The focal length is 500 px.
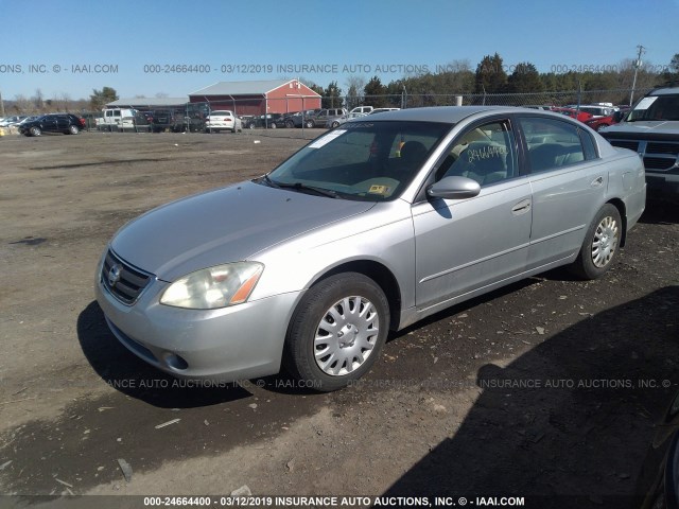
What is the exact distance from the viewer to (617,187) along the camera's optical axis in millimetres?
4742

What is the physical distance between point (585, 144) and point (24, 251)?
251 inches

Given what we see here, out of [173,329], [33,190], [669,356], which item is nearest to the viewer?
[173,329]

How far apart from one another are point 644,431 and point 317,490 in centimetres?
181

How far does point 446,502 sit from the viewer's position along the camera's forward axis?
2.27 meters

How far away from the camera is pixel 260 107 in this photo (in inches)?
2154

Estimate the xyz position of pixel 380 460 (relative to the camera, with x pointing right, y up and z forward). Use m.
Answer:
(0.21, -1.05, 2.55)

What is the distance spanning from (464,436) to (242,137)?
2780 centimetres

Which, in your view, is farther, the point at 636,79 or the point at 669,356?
the point at 636,79

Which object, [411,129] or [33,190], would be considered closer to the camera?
[411,129]

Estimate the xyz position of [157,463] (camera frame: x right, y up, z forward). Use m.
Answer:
(-0.92, -1.06, 2.55)

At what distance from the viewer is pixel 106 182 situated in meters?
11.7

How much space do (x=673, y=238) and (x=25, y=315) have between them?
7245 millimetres

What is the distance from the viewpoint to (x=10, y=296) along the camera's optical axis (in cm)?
472

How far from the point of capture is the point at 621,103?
37.9 metres

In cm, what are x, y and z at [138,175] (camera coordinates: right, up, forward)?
(-511, 201, 1274)

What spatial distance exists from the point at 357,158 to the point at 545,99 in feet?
68.1

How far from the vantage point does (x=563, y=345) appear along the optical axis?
12.1 feet

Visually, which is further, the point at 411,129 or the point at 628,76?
the point at 628,76

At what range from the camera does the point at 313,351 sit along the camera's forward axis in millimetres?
2910

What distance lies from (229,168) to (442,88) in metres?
37.8

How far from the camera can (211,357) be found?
265 cm

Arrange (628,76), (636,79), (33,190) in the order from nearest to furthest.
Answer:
(33,190) → (636,79) → (628,76)
